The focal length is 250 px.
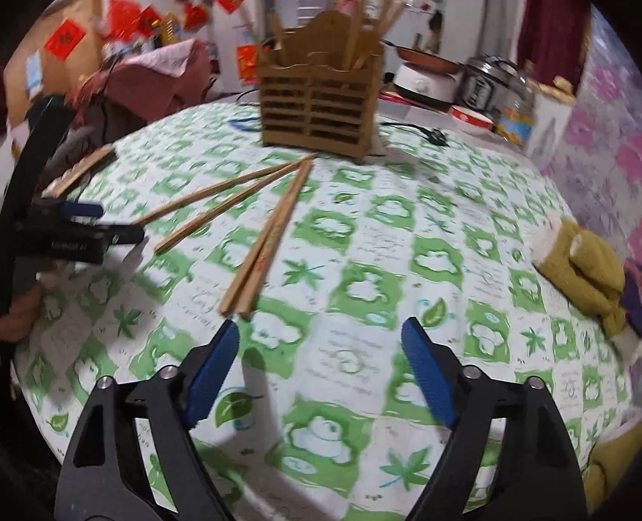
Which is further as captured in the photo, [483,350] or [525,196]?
[525,196]

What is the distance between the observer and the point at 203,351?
80mm

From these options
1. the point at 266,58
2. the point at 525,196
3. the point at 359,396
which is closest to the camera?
the point at 359,396

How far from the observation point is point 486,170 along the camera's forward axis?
32.3 cm

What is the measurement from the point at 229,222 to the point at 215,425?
15.4 centimetres

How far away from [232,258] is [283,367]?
0.09m

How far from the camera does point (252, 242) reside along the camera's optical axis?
180 millimetres

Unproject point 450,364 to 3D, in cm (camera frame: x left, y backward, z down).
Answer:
(-4.4, -7.0, 3.7)

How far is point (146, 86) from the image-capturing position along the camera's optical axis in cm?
98.6

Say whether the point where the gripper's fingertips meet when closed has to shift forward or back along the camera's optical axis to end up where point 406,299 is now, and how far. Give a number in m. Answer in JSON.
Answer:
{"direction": "forward", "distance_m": 0.020}

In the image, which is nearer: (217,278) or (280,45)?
(217,278)

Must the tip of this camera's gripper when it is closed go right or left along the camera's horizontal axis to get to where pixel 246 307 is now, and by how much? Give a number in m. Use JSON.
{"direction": "left", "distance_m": 0.046}

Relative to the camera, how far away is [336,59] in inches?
9.53

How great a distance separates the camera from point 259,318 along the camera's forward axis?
0.14 metres

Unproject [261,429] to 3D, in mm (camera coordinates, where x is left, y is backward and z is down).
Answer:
(29, -94, 82)

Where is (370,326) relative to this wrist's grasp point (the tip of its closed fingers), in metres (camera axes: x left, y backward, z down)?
(-0.027, -0.008, 0.004)

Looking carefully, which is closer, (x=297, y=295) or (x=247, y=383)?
(x=247, y=383)

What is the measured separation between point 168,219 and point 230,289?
11.1 centimetres

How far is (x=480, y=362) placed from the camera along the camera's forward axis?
0.12 metres

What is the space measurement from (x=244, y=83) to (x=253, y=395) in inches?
87.04

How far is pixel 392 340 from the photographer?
13.0 centimetres

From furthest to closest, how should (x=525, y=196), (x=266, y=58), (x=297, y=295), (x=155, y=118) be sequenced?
(x=155, y=118)
(x=525, y=196)
(x=266, y=58)
(x=297, y=295)

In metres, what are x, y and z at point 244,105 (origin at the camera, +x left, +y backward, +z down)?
(0.189, -0.504, -0.371)

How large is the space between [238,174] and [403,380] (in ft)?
0.82

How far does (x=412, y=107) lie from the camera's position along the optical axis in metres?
0.64

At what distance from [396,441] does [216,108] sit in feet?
2.29

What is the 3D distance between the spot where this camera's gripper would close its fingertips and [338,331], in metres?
0.01
